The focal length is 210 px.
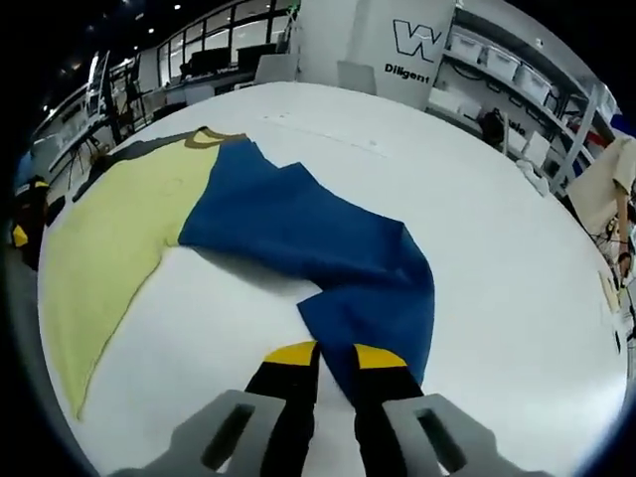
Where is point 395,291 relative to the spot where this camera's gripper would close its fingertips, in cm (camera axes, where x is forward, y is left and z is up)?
(1.4, -3.5, 2.5)

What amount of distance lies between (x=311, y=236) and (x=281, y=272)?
0.128ft

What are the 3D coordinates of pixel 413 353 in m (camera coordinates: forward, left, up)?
(0.116, -0.054, -0.067)

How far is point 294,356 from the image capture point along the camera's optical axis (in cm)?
8.9

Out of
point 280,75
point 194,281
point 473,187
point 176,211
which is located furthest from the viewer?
point 280,75

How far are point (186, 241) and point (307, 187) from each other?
131 mm

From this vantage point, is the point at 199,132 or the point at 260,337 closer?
the point at 260,337

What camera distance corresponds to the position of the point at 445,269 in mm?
173

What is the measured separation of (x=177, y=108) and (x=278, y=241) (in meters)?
2.622

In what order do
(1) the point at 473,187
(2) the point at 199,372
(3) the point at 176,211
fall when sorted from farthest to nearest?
(1) the point at 473,187 > (3) the point at 176,211 > (2) the point at 199,372

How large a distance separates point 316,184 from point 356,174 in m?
0.064

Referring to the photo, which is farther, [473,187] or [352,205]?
[473,187]

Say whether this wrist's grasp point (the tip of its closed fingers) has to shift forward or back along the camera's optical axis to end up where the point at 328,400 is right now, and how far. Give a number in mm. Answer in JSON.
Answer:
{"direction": "back", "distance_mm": 26}

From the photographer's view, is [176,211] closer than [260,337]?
No

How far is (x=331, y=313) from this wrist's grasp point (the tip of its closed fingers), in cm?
1.8

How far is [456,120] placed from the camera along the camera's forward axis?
1.475m

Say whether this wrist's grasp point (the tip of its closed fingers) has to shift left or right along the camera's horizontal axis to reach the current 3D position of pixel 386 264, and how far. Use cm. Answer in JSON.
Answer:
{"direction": "right", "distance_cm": 3.1}

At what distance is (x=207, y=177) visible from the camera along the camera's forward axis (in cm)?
21.1

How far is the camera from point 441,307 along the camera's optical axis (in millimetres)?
148

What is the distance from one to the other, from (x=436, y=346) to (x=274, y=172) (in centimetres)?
23.2

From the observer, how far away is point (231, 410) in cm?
4.6

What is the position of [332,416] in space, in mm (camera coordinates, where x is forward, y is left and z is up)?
(95, -1, -99)

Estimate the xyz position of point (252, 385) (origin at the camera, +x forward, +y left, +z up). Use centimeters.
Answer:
(6.5, 3.0, -5.3)

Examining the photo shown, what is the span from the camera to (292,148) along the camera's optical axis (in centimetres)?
27.9

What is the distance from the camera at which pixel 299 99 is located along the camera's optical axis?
1.648 ft

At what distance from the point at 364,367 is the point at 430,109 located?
215.7 cm

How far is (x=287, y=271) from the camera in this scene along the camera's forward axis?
15.1 cm
